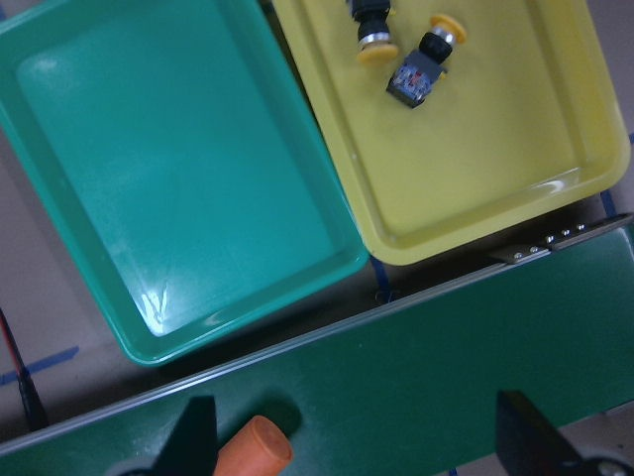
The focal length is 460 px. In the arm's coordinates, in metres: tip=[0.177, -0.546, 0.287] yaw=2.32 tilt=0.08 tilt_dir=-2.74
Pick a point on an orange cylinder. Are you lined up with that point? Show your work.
Orange cylinder: at (259, 451)
Where the gripper would land: (324, 291)
Error right in the image ≈ -0.057 m
Error up in the image ≈ -0.115 m
Image right, in the arm's axes = (cos(yaw), sin(yaw)) = (cos(2.32), sin(2.32)) = (-0.681, 0.732)
Image up, in the arm's axes = (-sin(yaw), cos(yaw)) = (-0.732, -0.681)
Move = error right × image right + error up × image up = -0.057 × (-0.681, 0.732) + (-0.115) × (-0.732, -0.681) = (0.123, 0.037) m
New position = tip + move = (0.177, -0.546) + (0.123, 0.037) = (0.300, -0.509) m
Distance to move = √(0.123² + 0.037²) = 0.128 m
Lined up (within 0.02 m)? 0.128 ≥ 0.02, so no
